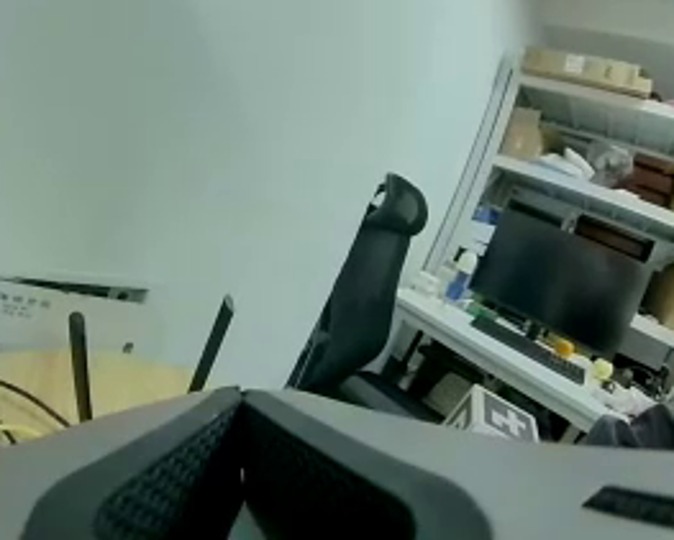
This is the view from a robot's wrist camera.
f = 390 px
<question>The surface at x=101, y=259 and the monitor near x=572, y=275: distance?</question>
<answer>167.9cm</answer>
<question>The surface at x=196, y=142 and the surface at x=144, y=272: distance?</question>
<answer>22.2cm</answer>
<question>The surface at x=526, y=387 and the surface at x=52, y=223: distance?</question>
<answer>139.8cm</answer>
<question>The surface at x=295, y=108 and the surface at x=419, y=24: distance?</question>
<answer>42.3cm</answer>
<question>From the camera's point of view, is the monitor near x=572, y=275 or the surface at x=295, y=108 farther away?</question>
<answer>The monitor near x=572, y=275</answer>
